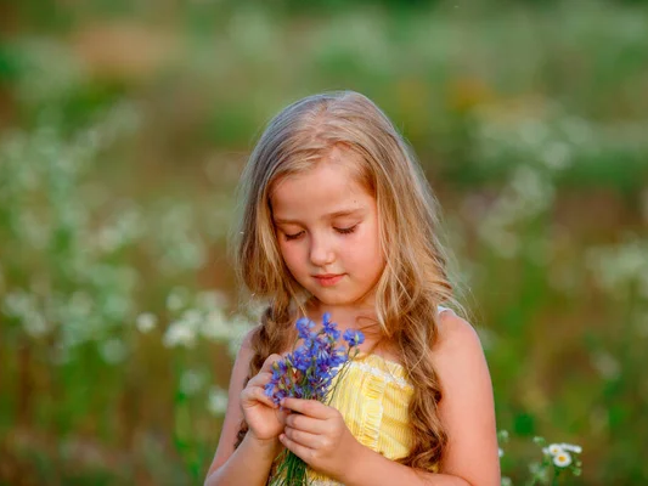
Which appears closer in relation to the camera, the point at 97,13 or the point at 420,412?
the point at 420,412

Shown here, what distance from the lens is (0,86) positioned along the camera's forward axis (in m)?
11.7

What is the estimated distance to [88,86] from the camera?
11.6 meters

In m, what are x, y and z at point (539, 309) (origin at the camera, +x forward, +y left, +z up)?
(5.60, -1.09, -0.34)

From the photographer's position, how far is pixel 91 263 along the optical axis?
5057mm

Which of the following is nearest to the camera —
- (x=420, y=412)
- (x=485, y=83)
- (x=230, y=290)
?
(x=420, y=412)

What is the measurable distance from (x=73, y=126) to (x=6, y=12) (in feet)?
23.2

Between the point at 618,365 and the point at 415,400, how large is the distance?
8.14ft

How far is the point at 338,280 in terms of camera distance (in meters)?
2.23

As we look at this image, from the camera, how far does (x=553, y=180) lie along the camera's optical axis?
8380mm

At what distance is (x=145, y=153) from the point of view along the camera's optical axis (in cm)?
981

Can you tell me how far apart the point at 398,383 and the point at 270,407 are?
32 centimetres

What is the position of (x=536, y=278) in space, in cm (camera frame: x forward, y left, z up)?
(551, -106, -18)

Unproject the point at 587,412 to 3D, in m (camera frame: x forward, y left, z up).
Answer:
(4.02, -0.96, -0.62)

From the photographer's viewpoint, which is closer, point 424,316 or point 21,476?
point 424,316

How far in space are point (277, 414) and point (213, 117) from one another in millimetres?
8928

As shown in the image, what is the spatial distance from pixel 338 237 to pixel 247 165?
1.11ft

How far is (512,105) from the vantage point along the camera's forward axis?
10692 millimetres

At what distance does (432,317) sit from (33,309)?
2.05 metres

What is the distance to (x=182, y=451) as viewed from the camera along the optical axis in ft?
10.2

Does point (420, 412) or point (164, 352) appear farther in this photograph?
point (164, 352)

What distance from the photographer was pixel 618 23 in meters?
13.6

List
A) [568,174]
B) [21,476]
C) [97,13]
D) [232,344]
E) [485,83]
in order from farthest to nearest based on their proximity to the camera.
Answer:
[97,13] > [485,83] > [568,174] > [21,476] > [232,344]
